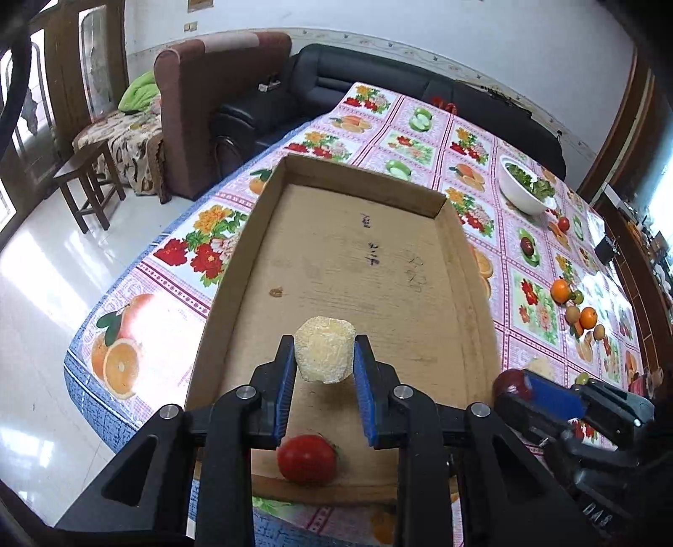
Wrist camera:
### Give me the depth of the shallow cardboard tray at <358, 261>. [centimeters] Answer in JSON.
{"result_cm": 23.9}

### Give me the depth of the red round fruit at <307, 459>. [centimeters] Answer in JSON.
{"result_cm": 11.4}

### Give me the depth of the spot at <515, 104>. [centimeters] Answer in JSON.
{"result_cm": 101.9}

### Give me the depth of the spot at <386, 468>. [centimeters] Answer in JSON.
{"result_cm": 13.7}

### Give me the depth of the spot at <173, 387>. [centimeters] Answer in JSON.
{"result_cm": 14.9}

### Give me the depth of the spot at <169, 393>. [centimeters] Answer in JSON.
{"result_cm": 14.5}

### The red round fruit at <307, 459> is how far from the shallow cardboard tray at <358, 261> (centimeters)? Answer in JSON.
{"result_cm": 17.2}

